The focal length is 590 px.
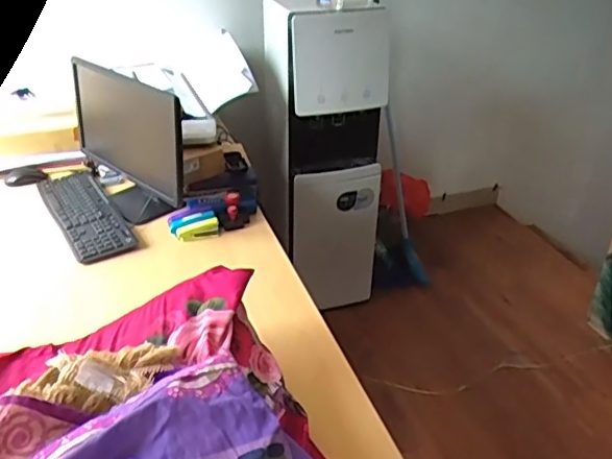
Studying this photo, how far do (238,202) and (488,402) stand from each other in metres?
1.106

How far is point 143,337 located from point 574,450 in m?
1.462

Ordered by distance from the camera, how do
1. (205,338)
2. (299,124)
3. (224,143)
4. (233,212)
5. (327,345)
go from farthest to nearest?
(299,124) > (224,143) > (233,212) > (327,345) > (205,338)

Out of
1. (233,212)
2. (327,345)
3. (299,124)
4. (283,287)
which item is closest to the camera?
(327,345)

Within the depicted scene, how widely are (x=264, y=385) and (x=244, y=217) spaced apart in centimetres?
68.0

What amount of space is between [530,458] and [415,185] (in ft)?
4.161

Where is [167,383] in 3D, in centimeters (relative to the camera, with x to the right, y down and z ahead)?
(-17.8, 19.8, 75.8)

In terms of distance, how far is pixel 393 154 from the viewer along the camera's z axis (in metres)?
2.640

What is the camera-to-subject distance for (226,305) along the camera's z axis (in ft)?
3.166

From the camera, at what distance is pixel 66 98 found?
79.61 inches

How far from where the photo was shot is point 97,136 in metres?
1.638

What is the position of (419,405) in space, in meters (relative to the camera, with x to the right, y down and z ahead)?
(0.372, 0.575, 1.931)

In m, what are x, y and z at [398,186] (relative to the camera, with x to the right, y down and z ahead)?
(0.422, -0.197, 2.679)

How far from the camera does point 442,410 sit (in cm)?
191.7

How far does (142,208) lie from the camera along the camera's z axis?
1.671 meters

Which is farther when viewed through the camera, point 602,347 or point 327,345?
point 602,347

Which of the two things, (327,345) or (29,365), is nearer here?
(29,365)

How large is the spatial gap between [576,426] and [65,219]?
165.3cm

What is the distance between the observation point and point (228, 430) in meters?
0.713

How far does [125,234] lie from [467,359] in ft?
4.286

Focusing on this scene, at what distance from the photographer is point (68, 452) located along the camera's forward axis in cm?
65.8

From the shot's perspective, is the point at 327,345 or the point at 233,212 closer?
the point at 327,345

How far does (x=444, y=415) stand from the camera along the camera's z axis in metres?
1.898
